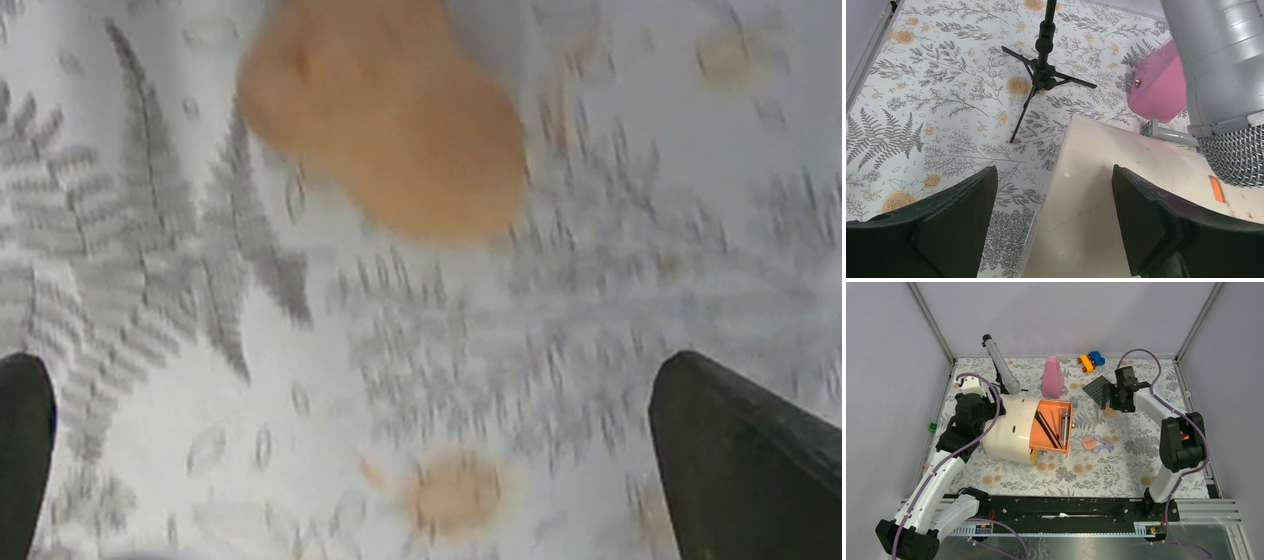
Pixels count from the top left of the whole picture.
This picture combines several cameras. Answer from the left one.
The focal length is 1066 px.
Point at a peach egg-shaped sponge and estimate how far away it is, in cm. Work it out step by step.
Pixel: (386, 126)
Edge pixels: (307, 174), (475, 57)
Span in the image = sqrt((475 - 307)^2 + (174 - 57)^2) = 205 px
True span ≈ 3.4 cm
Depth = focal length * true span / span in the image = 1066 * 3.4 / 205 = 17.7 cm
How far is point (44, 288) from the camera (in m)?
0.228
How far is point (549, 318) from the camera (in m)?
0.213
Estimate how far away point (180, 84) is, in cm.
20.8
